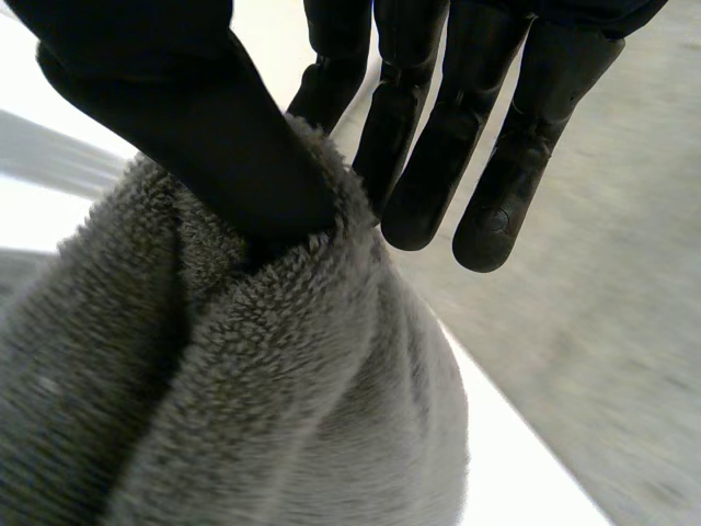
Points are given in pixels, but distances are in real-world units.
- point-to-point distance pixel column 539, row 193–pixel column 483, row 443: 36.3cm
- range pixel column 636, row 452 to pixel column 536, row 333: 17.3cm
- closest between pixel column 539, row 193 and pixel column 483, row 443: pixel column 483, row 443
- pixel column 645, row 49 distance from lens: 57.2cm
